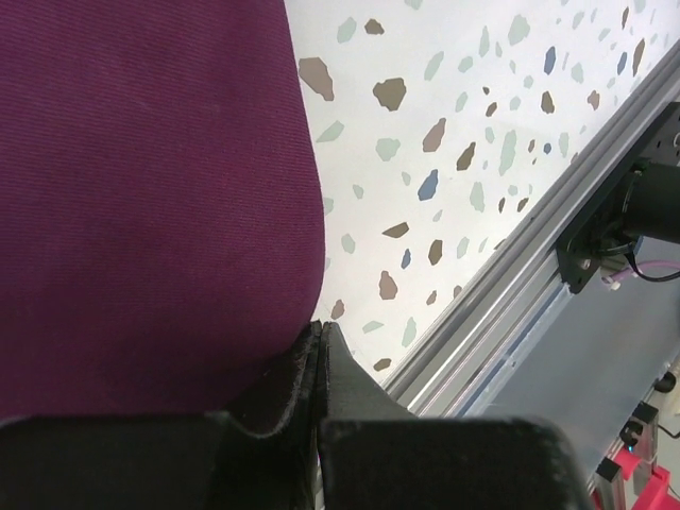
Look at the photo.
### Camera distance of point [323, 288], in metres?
0.205 m.

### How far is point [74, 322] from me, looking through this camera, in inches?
5.2 in.

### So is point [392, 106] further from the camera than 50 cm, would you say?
No.

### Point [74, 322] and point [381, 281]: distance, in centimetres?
14.4 cm.

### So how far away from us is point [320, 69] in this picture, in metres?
0.168 m.

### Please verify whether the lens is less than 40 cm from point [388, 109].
Yes.

